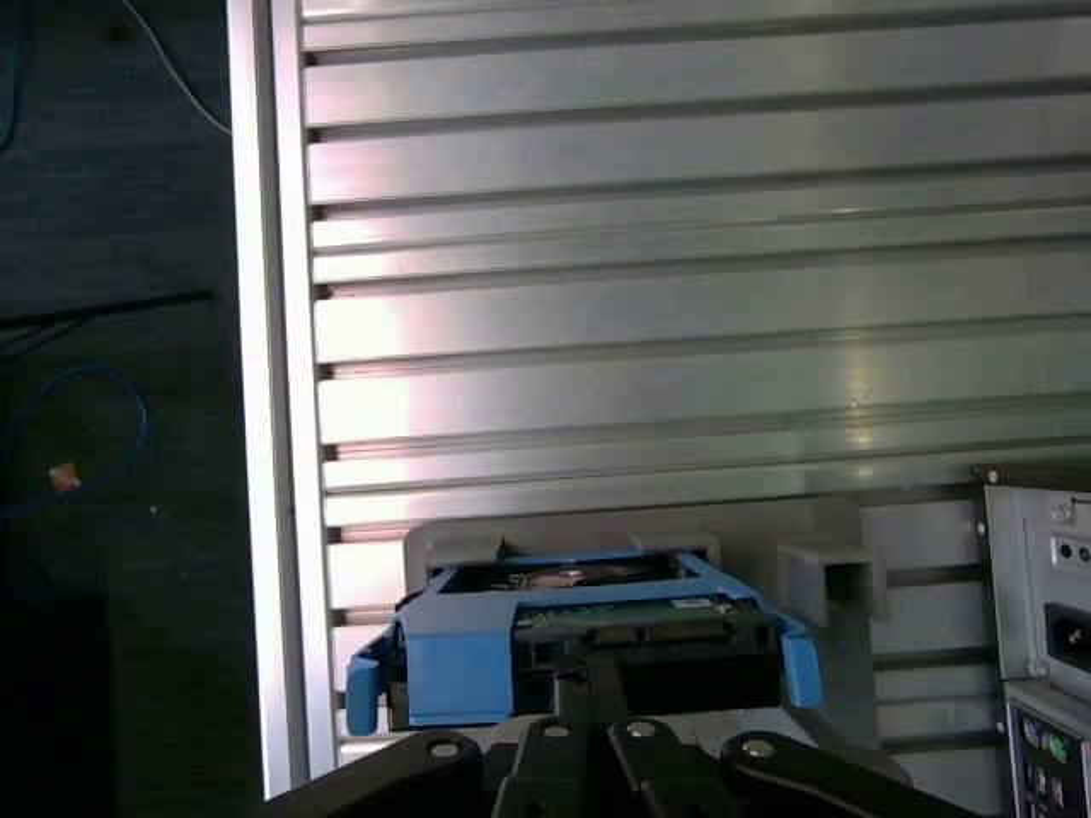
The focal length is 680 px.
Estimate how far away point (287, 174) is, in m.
0.333
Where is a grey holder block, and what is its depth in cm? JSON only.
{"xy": [824, 571], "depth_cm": 30.7}
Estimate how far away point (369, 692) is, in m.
0.161
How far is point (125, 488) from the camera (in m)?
1.139
